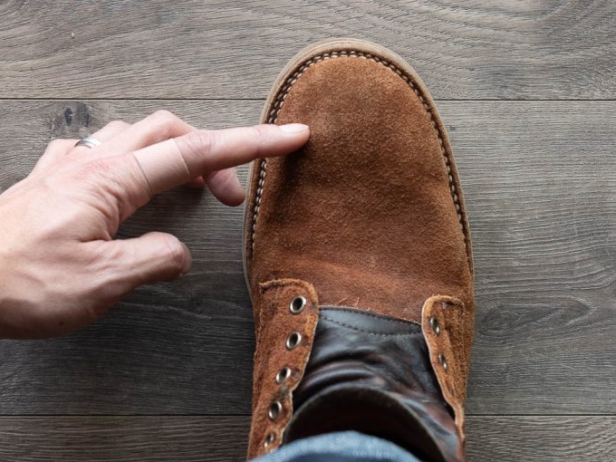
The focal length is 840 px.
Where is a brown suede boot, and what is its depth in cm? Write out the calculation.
Position in the image: (360, 263)
Opposite edges: (348, 40), (370, 434)
Size in pixels = √((370 − 348)² + (434 − 40)²) = 395 px
Real size ≈ 19.0 cm
Distance from the camera = focal length × real size ÷ size in pixels = 840 × 19.0 ÷ 395 = 40.4 cm
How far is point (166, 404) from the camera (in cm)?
43.3
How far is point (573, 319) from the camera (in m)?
0.432
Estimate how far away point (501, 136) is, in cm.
43.0
